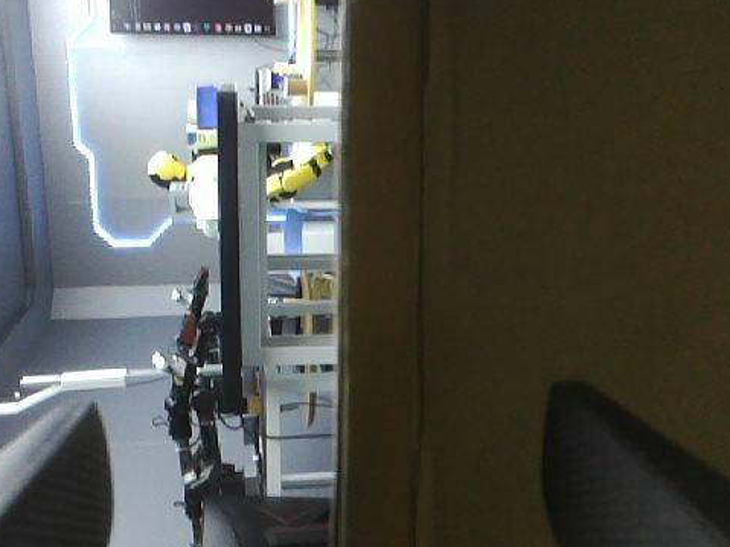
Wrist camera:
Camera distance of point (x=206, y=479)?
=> Close to 2.18 m.
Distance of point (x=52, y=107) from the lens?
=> The depth is 4.97 m.
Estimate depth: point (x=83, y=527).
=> I'd estimate 0.11 m.
